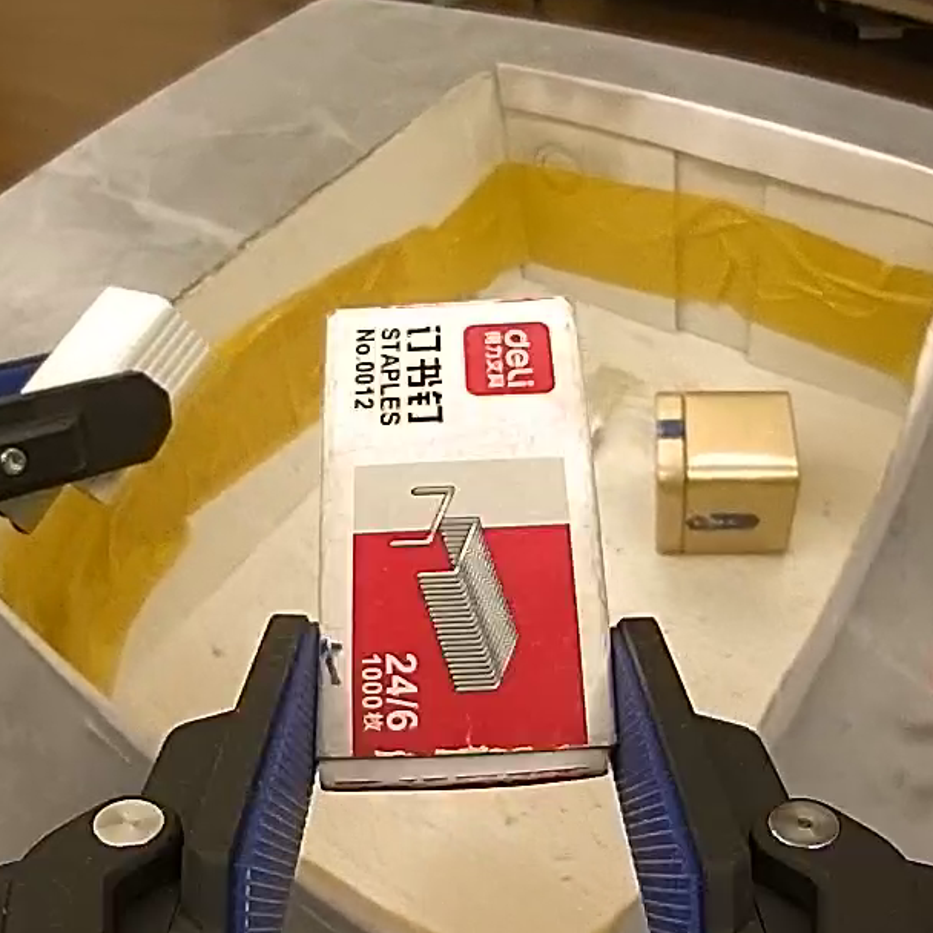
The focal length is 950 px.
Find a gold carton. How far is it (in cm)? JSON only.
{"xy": [726, 451], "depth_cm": 32.9}
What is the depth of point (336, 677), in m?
0.115
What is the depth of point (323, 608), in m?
0.120
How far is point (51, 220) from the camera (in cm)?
62.5
